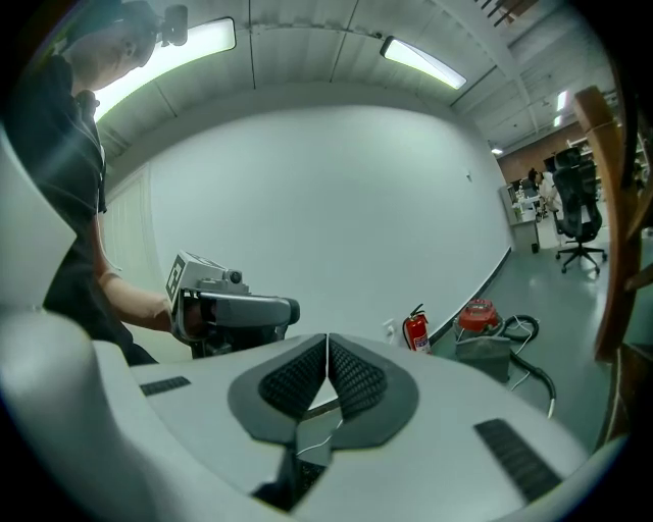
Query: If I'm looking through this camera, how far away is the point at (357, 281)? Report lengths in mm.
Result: 928 millimeters
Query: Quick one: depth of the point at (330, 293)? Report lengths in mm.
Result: 890 millimeters
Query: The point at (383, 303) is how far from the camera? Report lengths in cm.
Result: 95.8 centimeters
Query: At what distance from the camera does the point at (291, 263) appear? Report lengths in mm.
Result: 852 millimeters
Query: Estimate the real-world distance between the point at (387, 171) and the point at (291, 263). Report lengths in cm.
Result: 96.3 centimeters
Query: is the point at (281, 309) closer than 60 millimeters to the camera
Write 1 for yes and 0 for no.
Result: 0
